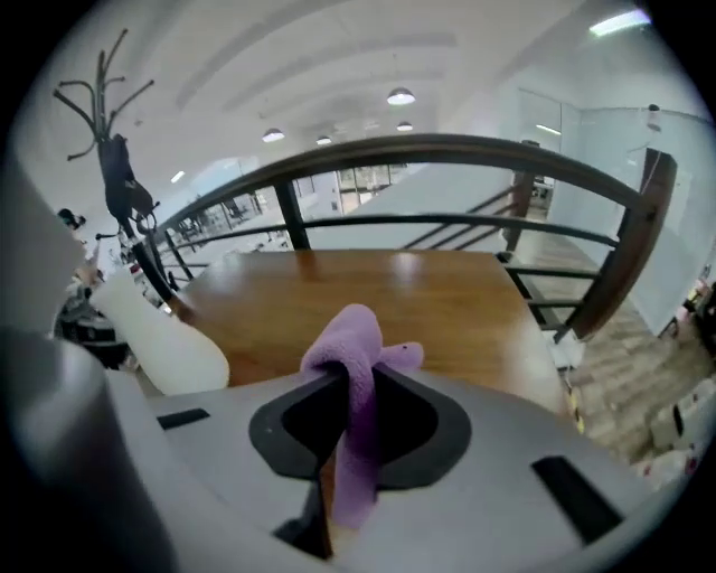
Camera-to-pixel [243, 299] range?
0.35 meters
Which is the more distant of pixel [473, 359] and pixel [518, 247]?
pixel [518, 247]
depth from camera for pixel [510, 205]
1.37 meters
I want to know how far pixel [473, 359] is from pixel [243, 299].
0.46 meters
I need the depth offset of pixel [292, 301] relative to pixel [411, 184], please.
-1.28 meters
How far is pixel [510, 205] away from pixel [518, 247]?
0.53 meters
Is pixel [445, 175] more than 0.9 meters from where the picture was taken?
yes
